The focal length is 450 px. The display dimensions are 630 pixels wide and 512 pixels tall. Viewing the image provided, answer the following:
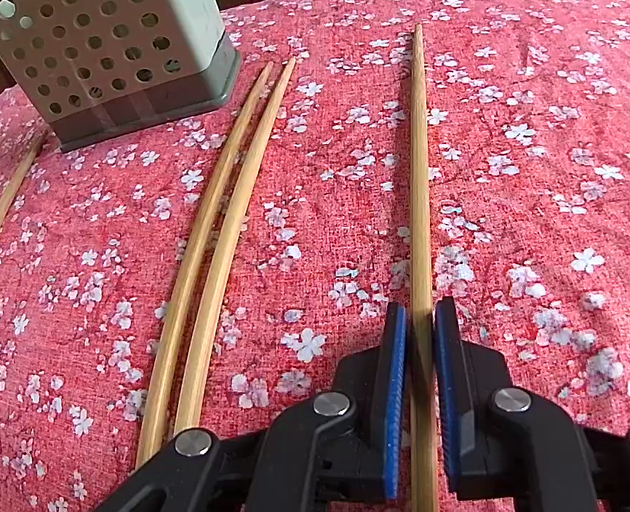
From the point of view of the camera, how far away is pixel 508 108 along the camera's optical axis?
0.563ft

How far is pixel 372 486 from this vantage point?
6.9 cm

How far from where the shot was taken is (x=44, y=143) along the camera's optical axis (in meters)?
0.276

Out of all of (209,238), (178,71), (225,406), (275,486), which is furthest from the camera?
(178,71)

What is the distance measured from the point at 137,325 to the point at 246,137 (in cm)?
9.9

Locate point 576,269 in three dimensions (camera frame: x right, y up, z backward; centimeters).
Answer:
(8.0, -0.6, -12.3)

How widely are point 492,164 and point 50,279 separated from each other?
0.671 ft

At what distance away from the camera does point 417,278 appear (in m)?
0.134

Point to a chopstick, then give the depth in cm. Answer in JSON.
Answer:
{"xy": [418, 169], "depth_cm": 16.1}

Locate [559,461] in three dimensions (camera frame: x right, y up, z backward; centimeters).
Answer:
(3.6, -3.4, -5.8)

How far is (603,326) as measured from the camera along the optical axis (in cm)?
10.9

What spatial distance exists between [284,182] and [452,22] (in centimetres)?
14.1

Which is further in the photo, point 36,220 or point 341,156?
point 36,220

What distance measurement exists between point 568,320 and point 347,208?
86mm

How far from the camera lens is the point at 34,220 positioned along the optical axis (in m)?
0.224

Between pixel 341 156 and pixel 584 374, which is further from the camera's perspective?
pixel 341 156

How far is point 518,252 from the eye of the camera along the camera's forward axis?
0.132m

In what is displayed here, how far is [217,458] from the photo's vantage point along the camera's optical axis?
0.075 metres
